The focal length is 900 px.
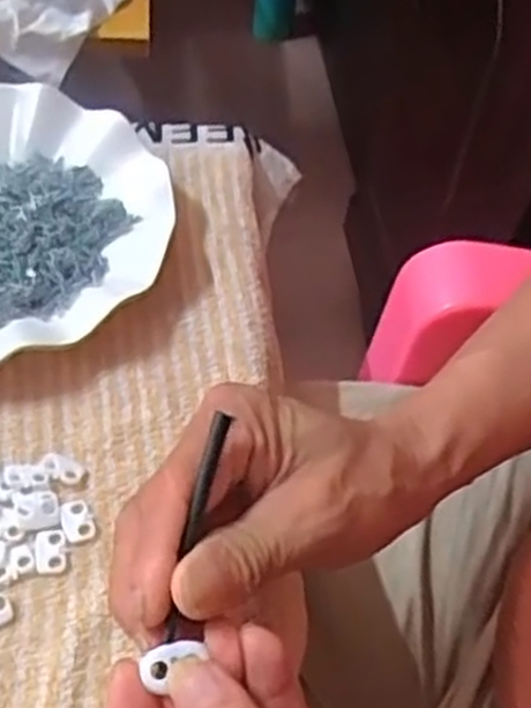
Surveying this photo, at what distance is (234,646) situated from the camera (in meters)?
0.280

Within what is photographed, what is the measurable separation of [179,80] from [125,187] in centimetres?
101.5

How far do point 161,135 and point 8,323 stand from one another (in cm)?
16.9

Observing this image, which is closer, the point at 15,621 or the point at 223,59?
the point at 15,621

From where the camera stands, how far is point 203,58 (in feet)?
4.790

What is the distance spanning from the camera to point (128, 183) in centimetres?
47.5

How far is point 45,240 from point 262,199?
5.91 inches

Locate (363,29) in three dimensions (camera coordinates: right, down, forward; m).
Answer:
(0.147, -0.492, 1.388)

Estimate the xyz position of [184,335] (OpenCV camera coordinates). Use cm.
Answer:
(-4.0, -0.9, 43.7)

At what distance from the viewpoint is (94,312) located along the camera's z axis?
41.6 centimetres

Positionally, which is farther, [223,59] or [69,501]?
[223,59]

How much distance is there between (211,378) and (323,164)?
1145mm

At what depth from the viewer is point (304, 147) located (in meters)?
1.511

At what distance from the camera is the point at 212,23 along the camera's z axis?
1597 mm

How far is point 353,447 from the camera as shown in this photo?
31.8 centimetres

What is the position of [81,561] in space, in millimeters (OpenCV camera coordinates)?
(-74, 84, 359)

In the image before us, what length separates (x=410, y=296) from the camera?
505 millimetres

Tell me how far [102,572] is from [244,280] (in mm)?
173

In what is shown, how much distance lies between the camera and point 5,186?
46.3 cm

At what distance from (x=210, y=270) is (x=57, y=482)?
14.4 centimetres
